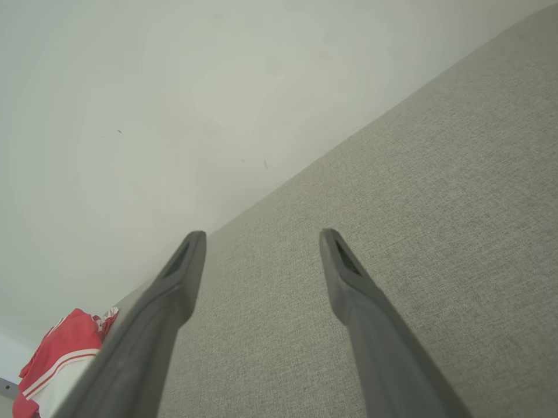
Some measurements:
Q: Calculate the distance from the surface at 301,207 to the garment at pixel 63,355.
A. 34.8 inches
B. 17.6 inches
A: B
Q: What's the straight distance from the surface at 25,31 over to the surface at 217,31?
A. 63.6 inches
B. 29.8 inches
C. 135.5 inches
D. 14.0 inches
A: D
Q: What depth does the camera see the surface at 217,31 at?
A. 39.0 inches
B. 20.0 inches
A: B
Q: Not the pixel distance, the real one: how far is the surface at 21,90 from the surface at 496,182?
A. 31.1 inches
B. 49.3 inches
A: A
